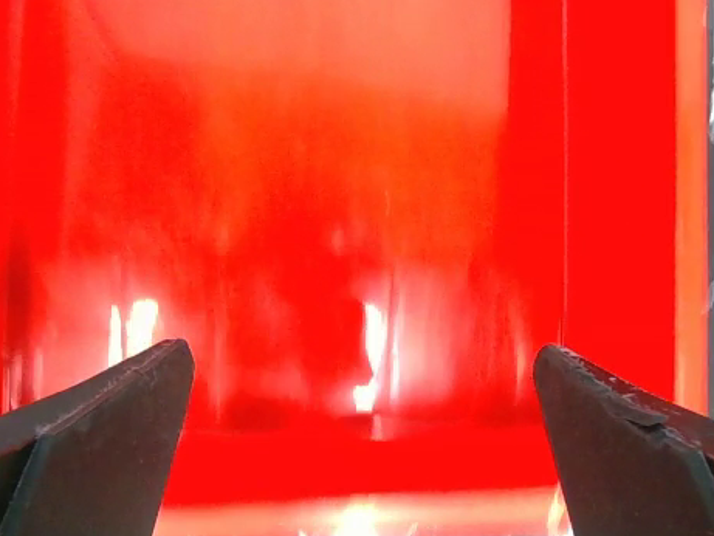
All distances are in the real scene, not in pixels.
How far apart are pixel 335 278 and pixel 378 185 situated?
0.048 meters

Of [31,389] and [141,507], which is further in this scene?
[31,389]

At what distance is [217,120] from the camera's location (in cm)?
27.6

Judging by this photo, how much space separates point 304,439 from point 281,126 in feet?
0.470

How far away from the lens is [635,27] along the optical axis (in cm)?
25.7

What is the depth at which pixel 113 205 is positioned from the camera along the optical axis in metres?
0.267

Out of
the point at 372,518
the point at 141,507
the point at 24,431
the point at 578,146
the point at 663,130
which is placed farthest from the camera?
the point at 578,146

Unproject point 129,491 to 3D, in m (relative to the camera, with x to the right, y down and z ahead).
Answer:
(-0.043, 0.042, 0.113)

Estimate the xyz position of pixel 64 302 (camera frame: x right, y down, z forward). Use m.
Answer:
(-0.125, 0.015, 0.260)

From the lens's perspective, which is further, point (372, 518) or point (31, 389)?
point (31, 389)

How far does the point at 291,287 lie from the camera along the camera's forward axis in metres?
0.276

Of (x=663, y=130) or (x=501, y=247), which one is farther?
(x=501, y=247)

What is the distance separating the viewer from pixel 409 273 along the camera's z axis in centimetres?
28.5

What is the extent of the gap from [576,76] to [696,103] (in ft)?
0.249

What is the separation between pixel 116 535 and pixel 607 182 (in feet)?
0.791

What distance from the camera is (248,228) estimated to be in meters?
0.275

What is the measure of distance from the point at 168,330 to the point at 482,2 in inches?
8.58

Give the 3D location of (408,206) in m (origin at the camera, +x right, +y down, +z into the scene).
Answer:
(0.024, -0.029, 0.287)

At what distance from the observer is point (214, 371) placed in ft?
0.882

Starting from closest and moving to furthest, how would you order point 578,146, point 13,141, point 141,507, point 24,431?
point 24,431, point 141,507, point 13,141, point 578,146

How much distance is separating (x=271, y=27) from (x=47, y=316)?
0.536 feet

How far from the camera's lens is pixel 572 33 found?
0.304 meters

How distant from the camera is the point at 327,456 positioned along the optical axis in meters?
0.265
